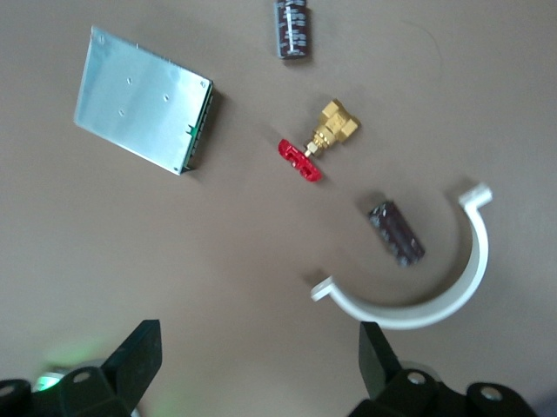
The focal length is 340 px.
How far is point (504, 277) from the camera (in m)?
0.338
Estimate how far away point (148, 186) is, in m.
0.397
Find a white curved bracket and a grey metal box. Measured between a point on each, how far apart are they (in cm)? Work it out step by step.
White curved bracket: pixel (452, 298), depth ≈ 33.8 cm
Grey metal box: pixel (144, 99), depth ≈ 32.9 cm
Difference across the image ≈ 36.6 cm
Depth difference = 33.8 - 32.9 = 0.9 cm
Straight-line distance = sqrt(difference across the image^2 + depth difference^2) = sqrt(36.6^2 + 0.9^2) = 36.6 cm
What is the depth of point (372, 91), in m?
0.319
